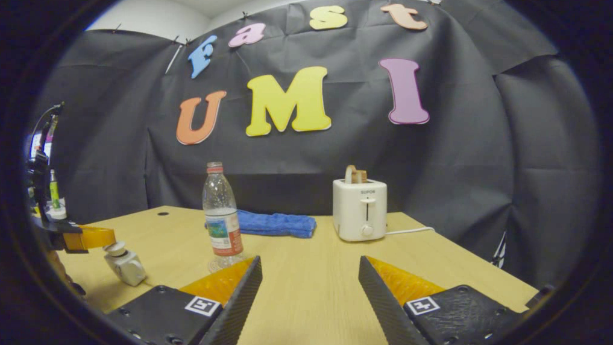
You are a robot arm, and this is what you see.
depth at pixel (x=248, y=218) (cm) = 66
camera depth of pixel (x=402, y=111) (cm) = 62
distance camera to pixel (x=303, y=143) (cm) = 73
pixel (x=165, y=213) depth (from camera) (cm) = 75
